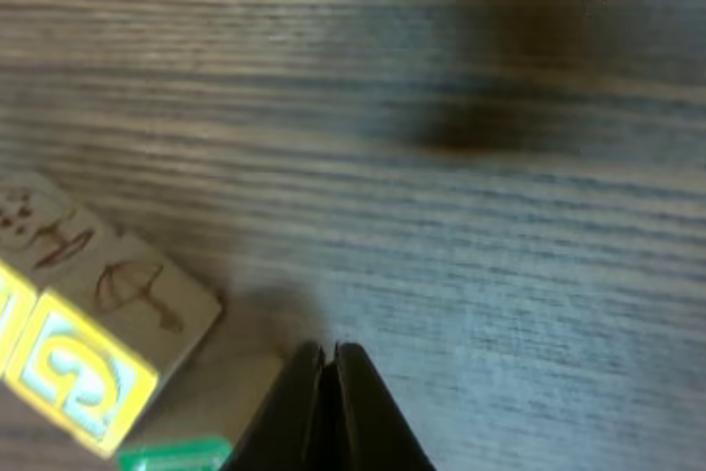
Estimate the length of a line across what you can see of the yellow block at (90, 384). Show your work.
Physical size: about 2.9 cm
Edge pixels: (22, 333), (136, 418)
Apparent size = sqrt((136 - 22)^2 + (418 - 333)^2) = 142 px
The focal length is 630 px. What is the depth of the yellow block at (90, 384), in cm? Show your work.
Depth = focal length * physical size / apparent size = 630 * 2.9 / 142 = 12.9 cm
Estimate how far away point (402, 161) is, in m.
0.128
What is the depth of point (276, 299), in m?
0.146
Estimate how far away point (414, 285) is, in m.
0.135
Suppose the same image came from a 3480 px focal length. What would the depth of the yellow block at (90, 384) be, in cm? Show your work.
Depth = focal length * physical size / apparent size = 3480 * 2.9 / 142 = 71.1 cm
